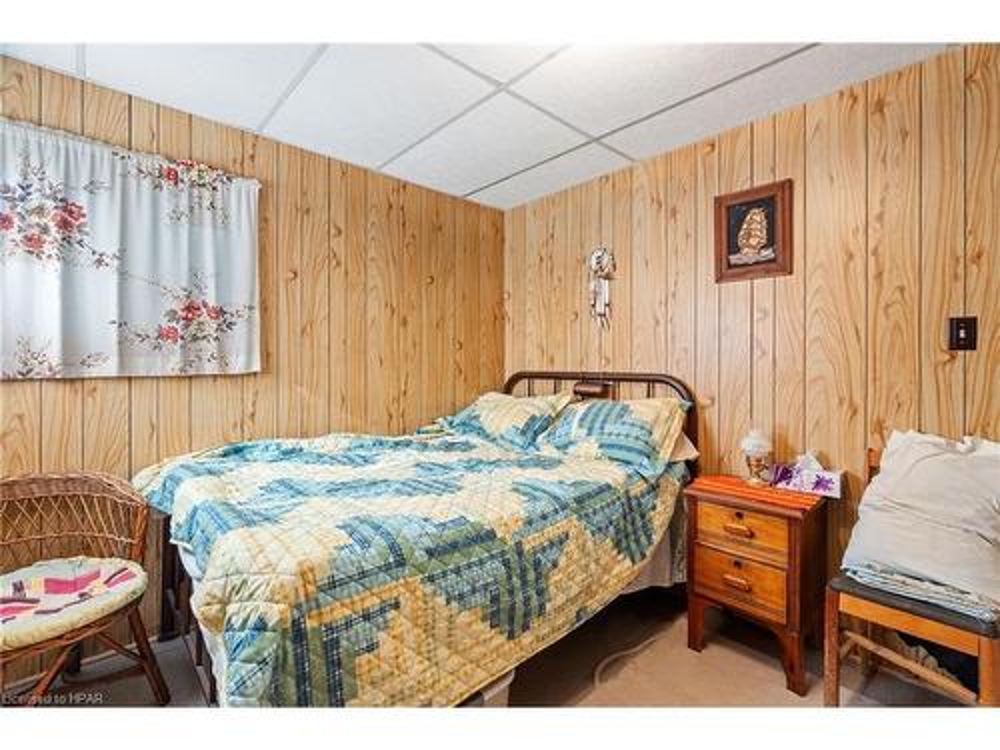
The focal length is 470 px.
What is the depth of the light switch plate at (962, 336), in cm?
168.1
